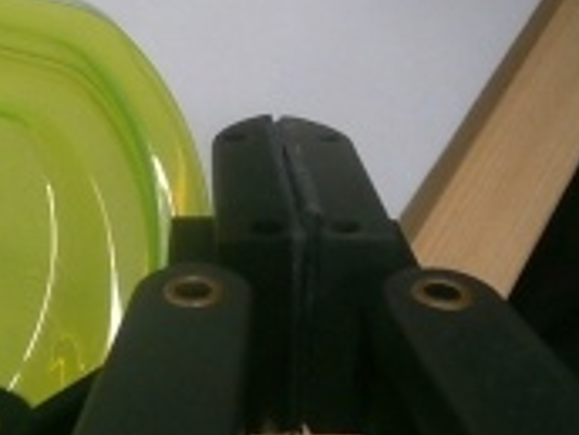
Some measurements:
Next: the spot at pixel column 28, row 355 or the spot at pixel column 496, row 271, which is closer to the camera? The spot at pixel column 28, row 355
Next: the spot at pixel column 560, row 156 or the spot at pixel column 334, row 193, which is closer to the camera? The spot at pixel column 334, row 193
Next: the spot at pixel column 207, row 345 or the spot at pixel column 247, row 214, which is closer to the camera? The spot at pixel column 207, row 345
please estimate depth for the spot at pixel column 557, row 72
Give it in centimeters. Roughly 22.9 cm
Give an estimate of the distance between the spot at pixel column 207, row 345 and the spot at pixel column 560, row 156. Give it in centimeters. Roughly 17.0 cm
